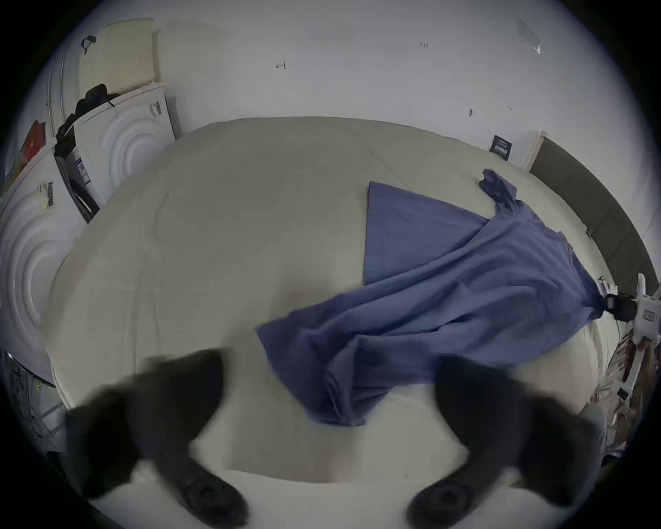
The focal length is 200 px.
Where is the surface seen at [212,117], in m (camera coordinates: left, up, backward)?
(0.624, 0.779, -0.709)

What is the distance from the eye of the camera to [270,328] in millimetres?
154

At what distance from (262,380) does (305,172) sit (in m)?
0.316

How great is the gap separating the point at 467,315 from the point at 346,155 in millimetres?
373

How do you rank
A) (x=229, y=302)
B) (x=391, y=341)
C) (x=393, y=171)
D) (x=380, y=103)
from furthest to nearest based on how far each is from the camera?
1. (x=380, y=103)
2. (x=393, y=171)
3. (x=229, y=302)
4. (x=391, y=341)

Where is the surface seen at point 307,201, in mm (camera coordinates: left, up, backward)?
(33, 90, -263)

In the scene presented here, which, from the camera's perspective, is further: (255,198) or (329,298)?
(255,198)

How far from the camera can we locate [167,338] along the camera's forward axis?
14.0 cm

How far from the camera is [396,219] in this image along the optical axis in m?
0.240

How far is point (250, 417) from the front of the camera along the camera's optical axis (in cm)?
11.4

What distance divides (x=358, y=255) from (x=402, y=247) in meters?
0.053

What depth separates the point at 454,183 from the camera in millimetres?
344

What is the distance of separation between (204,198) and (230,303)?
21.2 centimetres

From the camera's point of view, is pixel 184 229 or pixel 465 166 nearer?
pixel 184 229

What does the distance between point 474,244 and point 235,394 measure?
0.314 m

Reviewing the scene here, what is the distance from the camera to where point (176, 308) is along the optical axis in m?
0.160

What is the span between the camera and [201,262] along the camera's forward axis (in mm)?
195

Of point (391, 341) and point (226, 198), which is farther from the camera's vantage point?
point (226, 198)

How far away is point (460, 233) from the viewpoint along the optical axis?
23.4cm

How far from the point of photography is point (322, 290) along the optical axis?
0.595ft

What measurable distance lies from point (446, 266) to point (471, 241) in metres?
0.071

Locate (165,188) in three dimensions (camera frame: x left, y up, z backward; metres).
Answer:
(0.362, 0.169, -0.304)

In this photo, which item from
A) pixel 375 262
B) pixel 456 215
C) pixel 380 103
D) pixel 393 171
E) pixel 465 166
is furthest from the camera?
pixel 380 103
